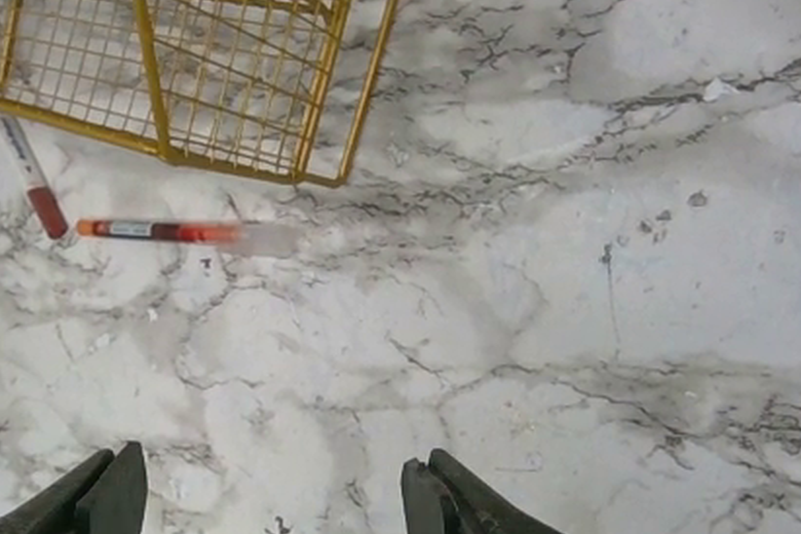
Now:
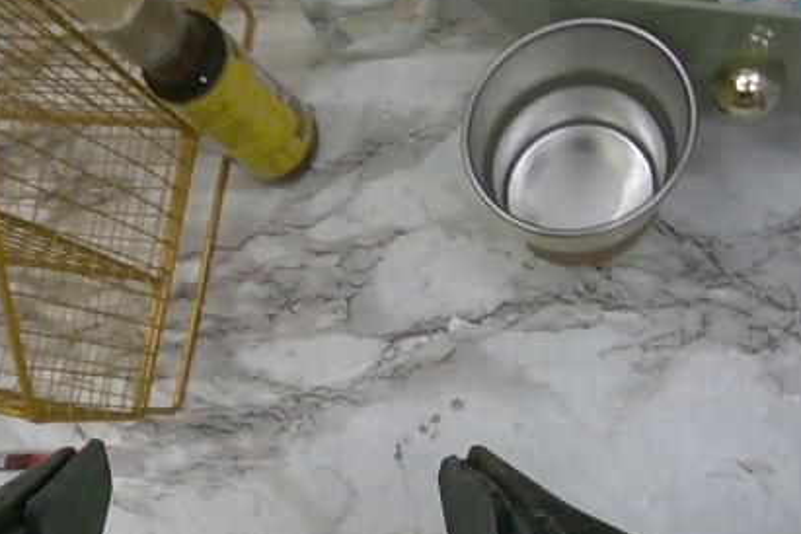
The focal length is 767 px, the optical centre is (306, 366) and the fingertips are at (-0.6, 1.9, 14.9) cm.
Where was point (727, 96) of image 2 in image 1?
out of view
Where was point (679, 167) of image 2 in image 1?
out of view
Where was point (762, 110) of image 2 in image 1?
out of view
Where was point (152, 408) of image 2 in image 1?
[312, 175]
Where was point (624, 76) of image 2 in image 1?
out of view
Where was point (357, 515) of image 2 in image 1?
[541, 327]
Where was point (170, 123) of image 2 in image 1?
out of view
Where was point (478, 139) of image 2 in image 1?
out of view
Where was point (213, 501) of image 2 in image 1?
[371, 294]
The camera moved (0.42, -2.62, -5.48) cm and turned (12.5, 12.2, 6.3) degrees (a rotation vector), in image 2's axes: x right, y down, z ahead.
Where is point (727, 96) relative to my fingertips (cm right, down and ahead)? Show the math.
In image 1: out of view, so can't triangulate
Estimated depth ~ 26.5 cm
Right of the camera ~ 14.8 cm
Down from the camera ~ -9.5 cm
From the fingertips = (right, down, depth) - fingertips = (14.8, -9.5, 26.5) - (-0.6, 1.9, 14.9) = (15.4, -11.4, 11.6) cm
Between the fingers? no
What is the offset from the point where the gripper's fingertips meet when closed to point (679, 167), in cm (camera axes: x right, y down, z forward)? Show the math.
In image 1: out of view, so can't triangulate
Estimated depth ~ 25.1 cm
Right of the camera ~ 12.4 cm
Down from the camera ~ -6.6 cm
From the fingertips = (right, down, depth) - fingertips = (12.4, -6.6, 25.1) - (-0.6, 1.9, 14.9) = (13.0, -8.5, 10.2) cm
Between the fingers? no
